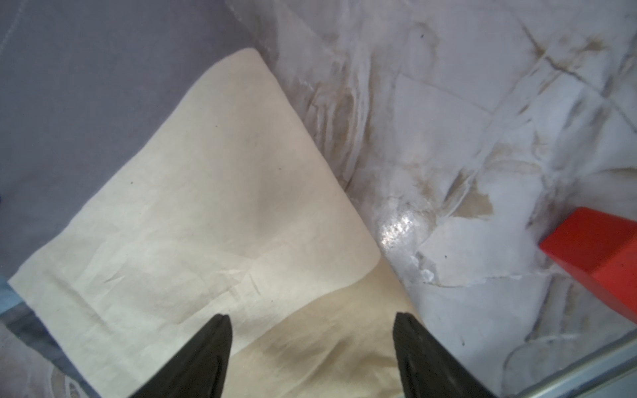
Check whether the grey cloth @ 78,92 sits less than 100 millimeters away from the jaw tips. (yes/no) no
